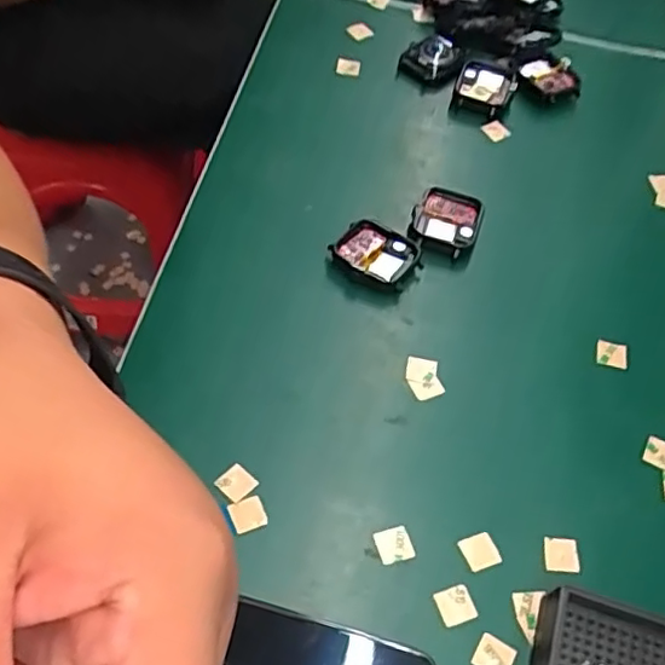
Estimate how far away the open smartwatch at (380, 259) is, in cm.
39.5
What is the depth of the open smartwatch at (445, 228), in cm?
41.2
